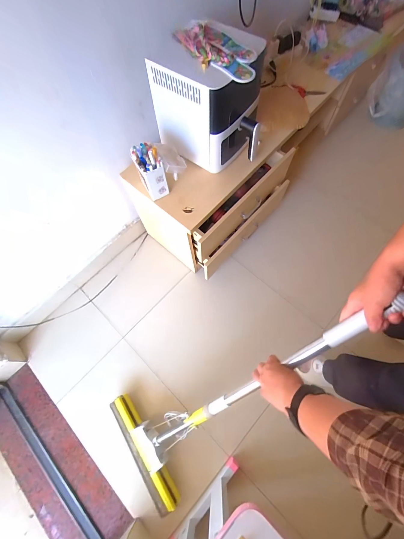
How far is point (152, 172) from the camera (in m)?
0.710
